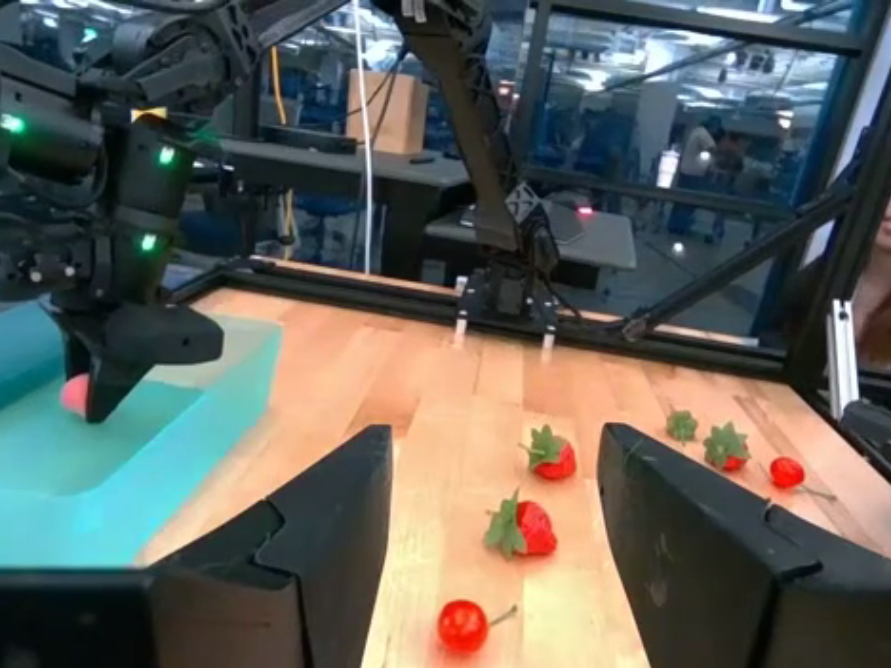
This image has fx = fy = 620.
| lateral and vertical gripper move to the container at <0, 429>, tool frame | left by 0.316 m / down by 0.140 m |
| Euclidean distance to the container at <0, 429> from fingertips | 0.445 m |
